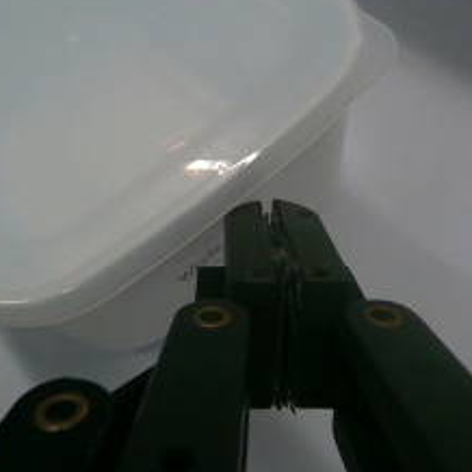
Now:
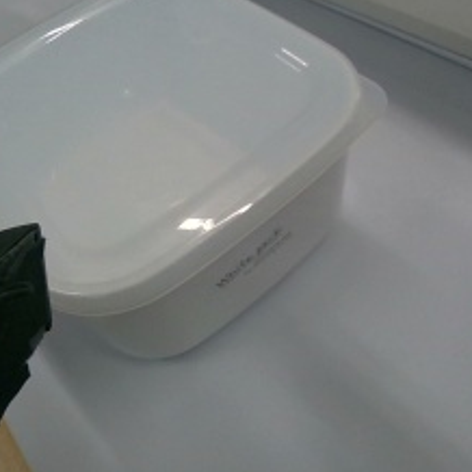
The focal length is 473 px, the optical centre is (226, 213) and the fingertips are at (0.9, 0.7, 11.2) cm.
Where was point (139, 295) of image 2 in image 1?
[76, 304]
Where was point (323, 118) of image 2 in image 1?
[314, 71]
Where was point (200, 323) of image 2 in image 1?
[167, 315]
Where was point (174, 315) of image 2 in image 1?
[134, 310]
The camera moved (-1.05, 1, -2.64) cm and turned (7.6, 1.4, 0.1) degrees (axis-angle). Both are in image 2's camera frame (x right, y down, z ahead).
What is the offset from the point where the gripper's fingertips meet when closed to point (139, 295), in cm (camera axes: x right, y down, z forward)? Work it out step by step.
Match in image 1: (76, 304)
Lens distortion: small
With the camera's turn undone = (76, 304) rotated by (-7.6, -1.4, -0.1) degrees = (58, 373)
Shift in x = 58 - 139 = -81 px
Pixels from centre = 58 - 226 = -168 px
Depth = (focal length · move right - pixels from centre · move ahead) / shift = (473 · (-1.05) - (-168) · (-2.64)) / (-81) = (-496.65 - 443.52) / (-81) = -940.17 / (-81) = 11.6 cm
Right of the camera = (x - centre x) · depth / focal length = (139 - 226) · 11.6 / 473 = -2.1 cm
Down from the camera = (y - centre y) · depth / focal length = (295 - 213) · 11.6 / 473 = 2.0 cm
Offset = (right, down, depth) - fingertips = (-2.1, 2.0, 11.6) - (0.9, 0.7, 11.2) = (-3.0, 1.3, 0.4) cm
Would closing now pinch that exact spot? maybe
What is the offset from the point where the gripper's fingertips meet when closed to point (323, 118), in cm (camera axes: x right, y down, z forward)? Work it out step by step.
Match in image 1: (314, 71)
Lens distortion: small
With the camera's turn undone = (314, 71) rotated by (-7.6, -1.4, -0.1) degrees = (299, 137)
Shift in x = 299 - 323 = -24 px
Pixels from centre = 299 - 226 = 73 px
Depth = (focal length · move right - pixels from centre · move ahead) / shift = (473 · (-1.05) - 73 · (-2.64)) / (-24) = (-496.65 - (-192.72)) / (-24) = -303.93 / (-24) = 12.7 cm
Right of the camera = (x - centre x) · depth / focal length = (323 - 226) · 12.7 / 473 = 2.6 cm
Down from the camera = (y - centre y) · depth / focal length = (118 - 213) · 12.7 / 473 = -2.6 cm
Offset = (right, down, depth) - fingertips = (2.6, -2.6, 12.7) - (0.9, 0.7, 11.2) = (1.7, -3.3, 1.5) cm
Would closing now pinch that exact spot? no
